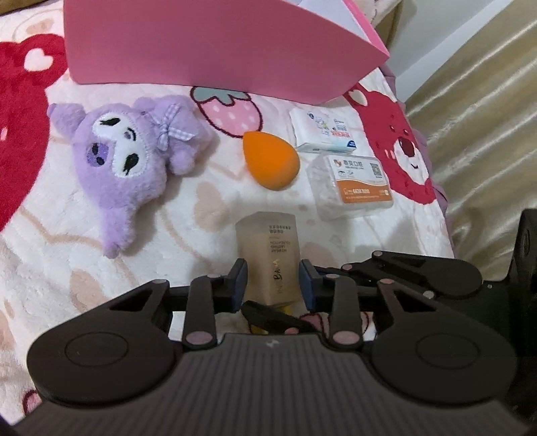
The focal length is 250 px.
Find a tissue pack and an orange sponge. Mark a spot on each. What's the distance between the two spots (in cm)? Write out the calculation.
Tissue pack: pixel (322, 132), depth ≈ 24.2 cm
Orange sponge: pixel (270, 159), depth ≈ 18.5 cm
Difference in the image plane ≈ 6.5 cm
Depth difference = 24.2 - 18.5 = 5.7 cm
Straight-line distance = sqrt(difference in the image plane^2 + depth difference^2) = sqrt(6.5^2 + 5.7^2) = 8.6 cm
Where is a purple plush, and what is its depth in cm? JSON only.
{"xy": [128, 161], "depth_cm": 12.6}
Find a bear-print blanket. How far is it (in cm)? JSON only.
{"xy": [201, 208], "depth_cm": 17.4}
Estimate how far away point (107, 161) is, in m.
0.120
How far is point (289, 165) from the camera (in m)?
0.191
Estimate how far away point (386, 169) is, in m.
0.310
